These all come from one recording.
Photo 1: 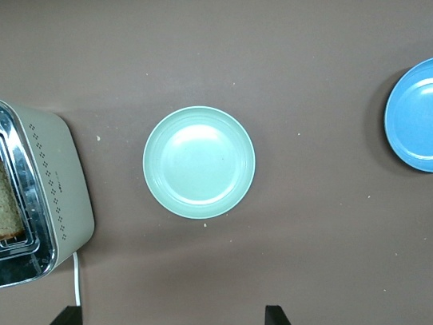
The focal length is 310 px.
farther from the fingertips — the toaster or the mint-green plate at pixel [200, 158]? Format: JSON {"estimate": "mint-green plate"}
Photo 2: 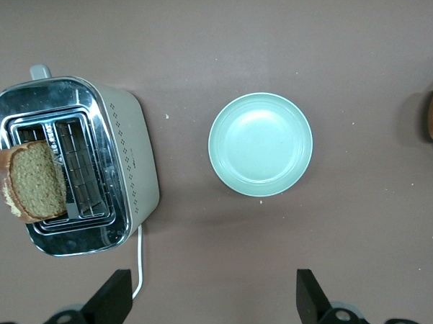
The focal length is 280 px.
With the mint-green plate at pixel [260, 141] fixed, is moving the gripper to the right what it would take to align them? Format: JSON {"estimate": true}
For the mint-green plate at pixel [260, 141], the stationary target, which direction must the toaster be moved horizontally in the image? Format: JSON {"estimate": "right"}
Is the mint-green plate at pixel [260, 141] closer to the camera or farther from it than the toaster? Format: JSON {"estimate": "farther"}
